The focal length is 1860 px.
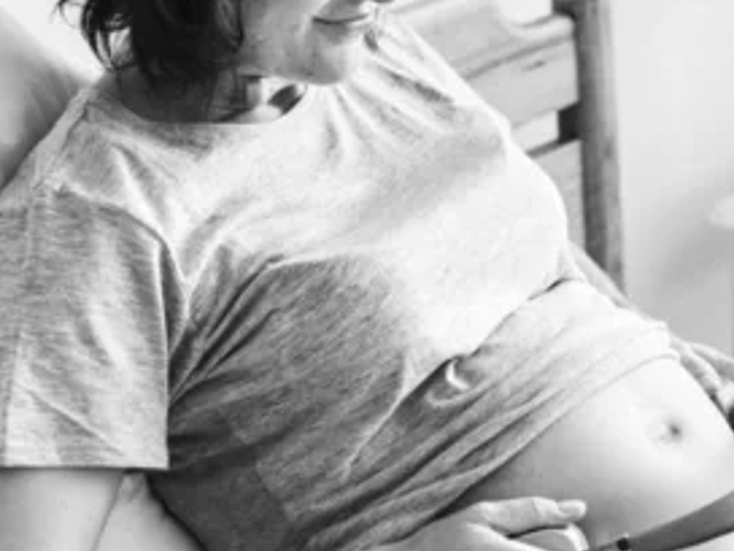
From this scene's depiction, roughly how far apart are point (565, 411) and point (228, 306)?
0.24m

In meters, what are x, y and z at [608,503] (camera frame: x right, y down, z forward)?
(0.16, 0.15, 1.22)

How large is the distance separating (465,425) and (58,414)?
280mm

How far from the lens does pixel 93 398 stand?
1122 mm

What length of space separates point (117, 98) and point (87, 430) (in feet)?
0.91

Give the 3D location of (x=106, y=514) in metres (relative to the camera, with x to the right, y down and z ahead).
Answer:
(-0.16, 0.15, 1.14)

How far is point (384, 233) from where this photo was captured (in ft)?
4.23

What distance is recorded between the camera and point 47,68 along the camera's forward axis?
137cm

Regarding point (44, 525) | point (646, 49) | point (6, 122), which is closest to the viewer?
point (44, 525)

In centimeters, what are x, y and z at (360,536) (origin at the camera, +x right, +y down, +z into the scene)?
(0, 17, 122)

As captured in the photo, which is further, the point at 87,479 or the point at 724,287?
the point at 724,287

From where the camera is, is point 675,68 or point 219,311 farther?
point 675,68

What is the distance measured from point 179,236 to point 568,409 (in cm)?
29

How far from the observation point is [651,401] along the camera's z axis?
1315mm

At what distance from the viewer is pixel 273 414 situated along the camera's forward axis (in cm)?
122

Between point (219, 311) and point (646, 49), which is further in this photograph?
point (646, 49)

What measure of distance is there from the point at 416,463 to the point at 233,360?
0.14m

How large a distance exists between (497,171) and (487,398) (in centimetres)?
22

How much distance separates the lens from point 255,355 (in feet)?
4.00

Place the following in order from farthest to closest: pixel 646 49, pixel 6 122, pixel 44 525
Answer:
pixel 646 49, pixel 6 122, pixel 44 525

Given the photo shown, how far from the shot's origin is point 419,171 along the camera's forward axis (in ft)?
4.49

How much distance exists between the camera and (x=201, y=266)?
1.21m

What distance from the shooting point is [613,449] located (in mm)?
1244
